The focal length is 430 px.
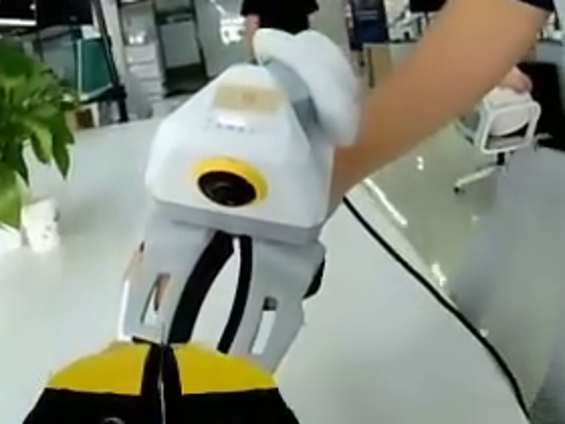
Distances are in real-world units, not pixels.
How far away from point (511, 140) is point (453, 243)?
639mm

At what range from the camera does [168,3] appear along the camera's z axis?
4.807 meters

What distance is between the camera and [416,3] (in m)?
4.518

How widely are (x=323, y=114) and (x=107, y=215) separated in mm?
649

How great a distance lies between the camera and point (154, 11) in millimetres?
4809

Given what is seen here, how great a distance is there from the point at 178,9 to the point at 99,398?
5579 mm

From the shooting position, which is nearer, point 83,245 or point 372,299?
point 372,299

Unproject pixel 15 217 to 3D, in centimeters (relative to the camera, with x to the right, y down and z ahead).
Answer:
(-36.7, 1.6, 50.9)

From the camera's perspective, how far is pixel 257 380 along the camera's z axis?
3.69 inches

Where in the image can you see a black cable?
(436,293)

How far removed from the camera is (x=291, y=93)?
159 mm

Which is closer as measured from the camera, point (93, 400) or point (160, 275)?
point (93, 400)

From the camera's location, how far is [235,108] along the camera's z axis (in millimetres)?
149

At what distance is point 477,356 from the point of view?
336 millimetres

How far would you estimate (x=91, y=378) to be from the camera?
86 millimetres

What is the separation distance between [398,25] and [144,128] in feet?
16.885

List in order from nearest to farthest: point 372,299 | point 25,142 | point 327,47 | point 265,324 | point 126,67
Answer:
point 327,47 < point 265,324 < point 372,299 < point 25,142 < point 126,67

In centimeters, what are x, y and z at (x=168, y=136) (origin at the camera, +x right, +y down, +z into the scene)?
(-4.2, -2.8, 15.2)
